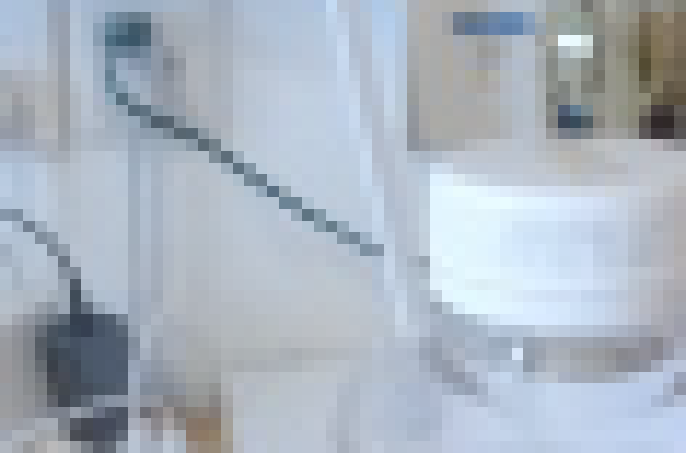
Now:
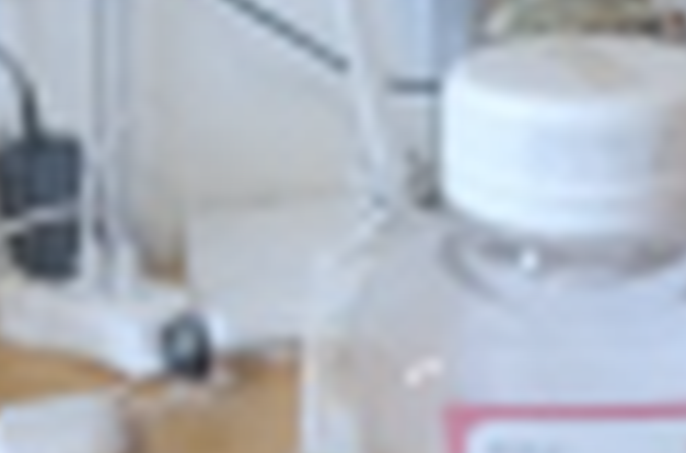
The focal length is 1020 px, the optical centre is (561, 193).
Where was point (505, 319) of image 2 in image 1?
moved
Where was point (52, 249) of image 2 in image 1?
[102, 429]
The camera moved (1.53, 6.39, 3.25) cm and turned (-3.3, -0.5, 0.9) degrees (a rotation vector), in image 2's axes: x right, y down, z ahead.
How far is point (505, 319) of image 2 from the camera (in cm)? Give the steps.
In image 1: it moved, so can't triangulate
Depth by eye ≈ 13.2 cm
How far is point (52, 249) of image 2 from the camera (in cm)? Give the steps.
In image 1: (102, 429)
Lens distortion: too large to triangulate
Depth by eye ≈ 42.9 cm
